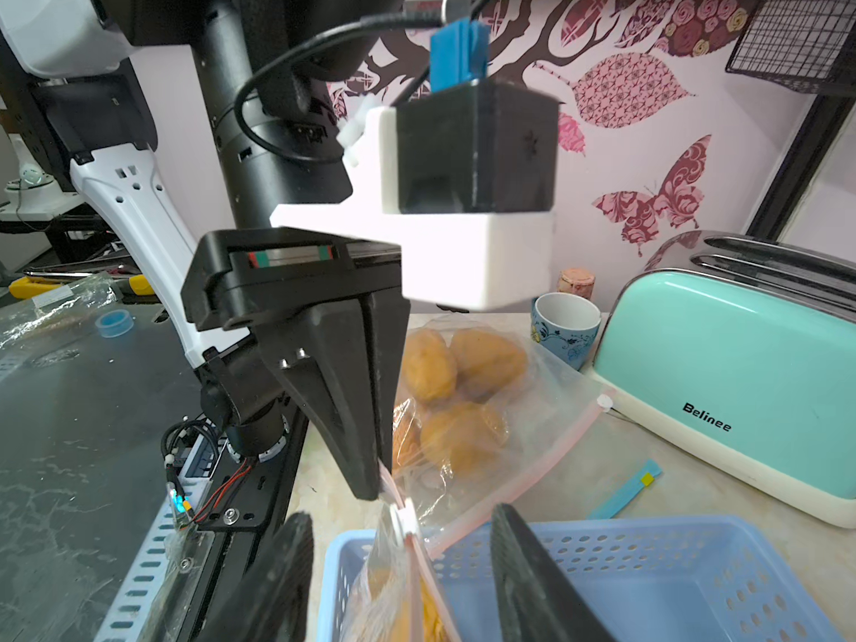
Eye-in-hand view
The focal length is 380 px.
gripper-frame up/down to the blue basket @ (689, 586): Down 25.9 cm.
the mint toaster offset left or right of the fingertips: Right 33.8 cm.
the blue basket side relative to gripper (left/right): Right.
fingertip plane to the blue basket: 13.7 cm.
